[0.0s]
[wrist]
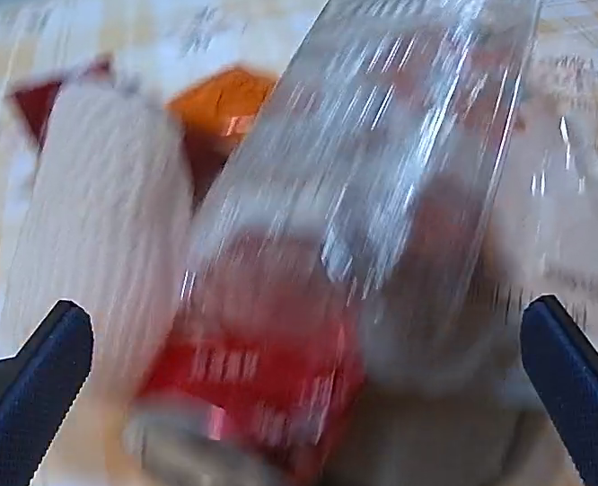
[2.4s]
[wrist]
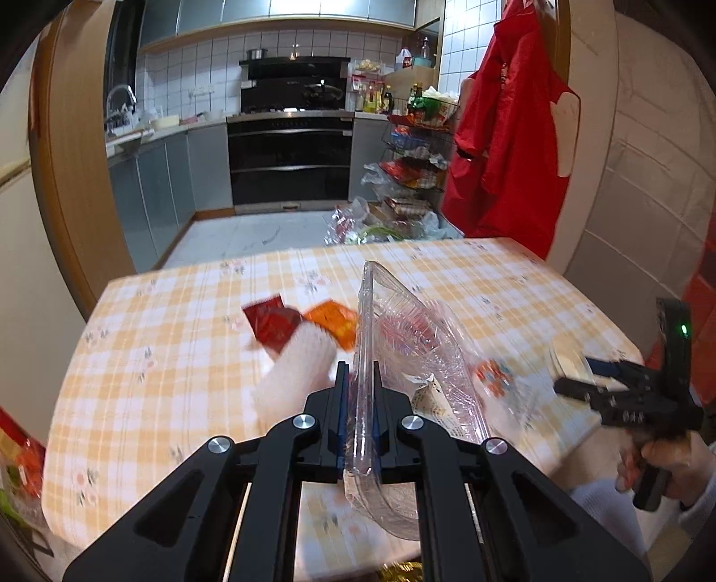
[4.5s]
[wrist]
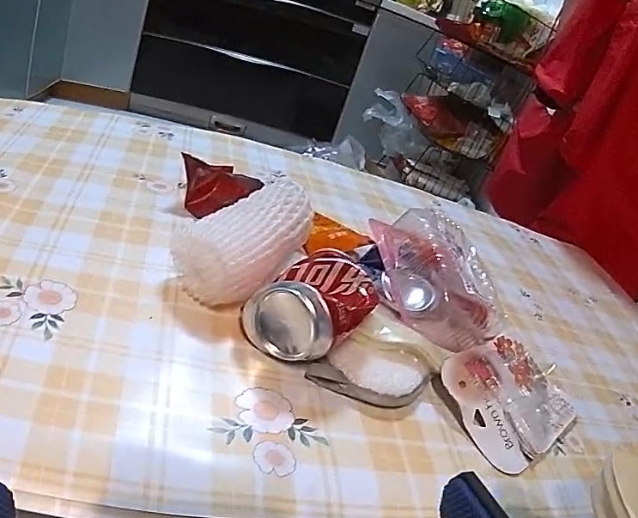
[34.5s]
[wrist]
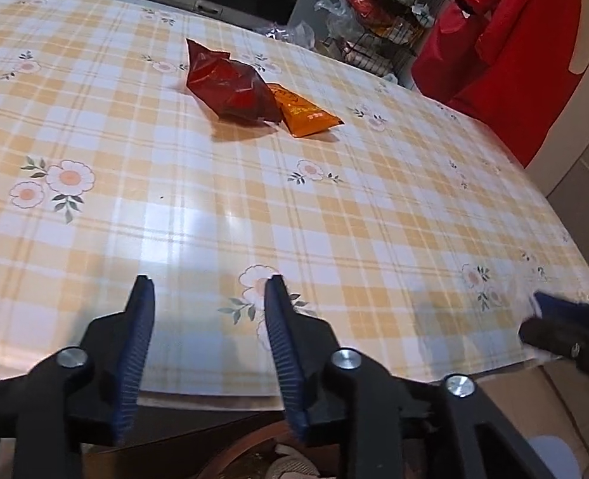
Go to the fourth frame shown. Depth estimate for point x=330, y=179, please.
approx. 0.410 m

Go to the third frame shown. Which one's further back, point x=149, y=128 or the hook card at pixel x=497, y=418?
point x=149, y=128

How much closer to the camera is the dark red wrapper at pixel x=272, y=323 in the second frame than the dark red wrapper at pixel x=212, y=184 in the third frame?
0.126 m

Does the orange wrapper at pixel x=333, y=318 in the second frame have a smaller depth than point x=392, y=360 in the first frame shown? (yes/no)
no

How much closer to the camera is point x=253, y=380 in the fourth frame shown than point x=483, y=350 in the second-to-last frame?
0.204 m

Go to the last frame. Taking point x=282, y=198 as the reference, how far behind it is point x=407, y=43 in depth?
approx. 1.125 m

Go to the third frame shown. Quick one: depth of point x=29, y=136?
approx. 0.553 m

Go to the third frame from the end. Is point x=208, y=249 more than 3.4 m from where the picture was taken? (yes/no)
no

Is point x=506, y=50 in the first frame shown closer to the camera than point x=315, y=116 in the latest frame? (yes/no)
yes

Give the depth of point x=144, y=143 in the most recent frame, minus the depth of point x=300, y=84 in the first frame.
0.113 m

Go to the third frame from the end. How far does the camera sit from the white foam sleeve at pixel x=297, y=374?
approx. 0.288 m

